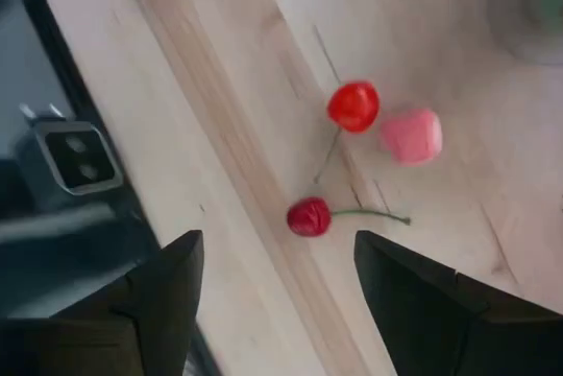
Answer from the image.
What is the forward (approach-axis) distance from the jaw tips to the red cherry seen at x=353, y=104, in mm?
~71 mm
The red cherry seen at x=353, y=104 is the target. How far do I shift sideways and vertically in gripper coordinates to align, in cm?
3.6 cm right / 3.6 cm up
